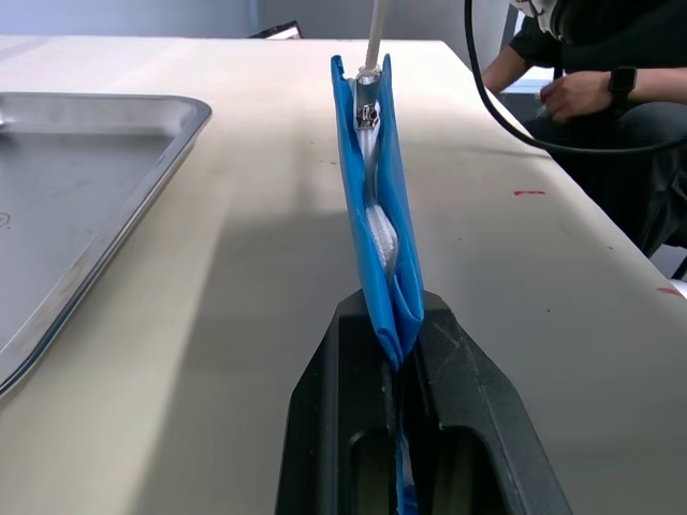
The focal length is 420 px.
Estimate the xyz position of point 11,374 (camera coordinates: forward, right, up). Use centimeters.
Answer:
(12.4, -10.1, -3.5)

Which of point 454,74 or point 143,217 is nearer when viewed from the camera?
point 143,217

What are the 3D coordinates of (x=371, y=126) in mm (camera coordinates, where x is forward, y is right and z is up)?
(102, 6, 32)

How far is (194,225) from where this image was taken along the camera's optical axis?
23.0cm

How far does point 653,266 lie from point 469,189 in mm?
107

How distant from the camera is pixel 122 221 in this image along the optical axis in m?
0.196

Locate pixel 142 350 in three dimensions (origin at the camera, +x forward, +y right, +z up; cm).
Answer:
(16.1, -7.9, -3.5)

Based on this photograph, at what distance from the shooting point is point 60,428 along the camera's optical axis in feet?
0.444

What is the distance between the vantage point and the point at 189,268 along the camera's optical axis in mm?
200

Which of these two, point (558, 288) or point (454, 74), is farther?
point (454, 74)

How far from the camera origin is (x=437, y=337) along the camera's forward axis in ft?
0.231

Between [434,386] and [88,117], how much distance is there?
0.357 m

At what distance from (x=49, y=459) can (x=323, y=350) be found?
4.52 inches

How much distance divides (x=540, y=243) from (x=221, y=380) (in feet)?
0.559

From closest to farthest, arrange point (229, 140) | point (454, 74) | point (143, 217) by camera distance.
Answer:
point (143, 217)
point (229, 140)
point (454, 74)

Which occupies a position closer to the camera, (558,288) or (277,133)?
(558,288)

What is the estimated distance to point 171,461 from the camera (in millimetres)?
127

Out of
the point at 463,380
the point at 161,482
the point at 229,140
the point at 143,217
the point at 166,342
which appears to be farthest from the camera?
the point at 229,140

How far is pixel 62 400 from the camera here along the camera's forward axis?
0.470ft

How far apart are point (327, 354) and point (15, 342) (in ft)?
0.401

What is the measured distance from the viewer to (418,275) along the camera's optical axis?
0.078 meters

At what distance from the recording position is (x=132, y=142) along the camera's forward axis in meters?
0.311

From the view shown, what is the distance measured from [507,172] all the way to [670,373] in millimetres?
167
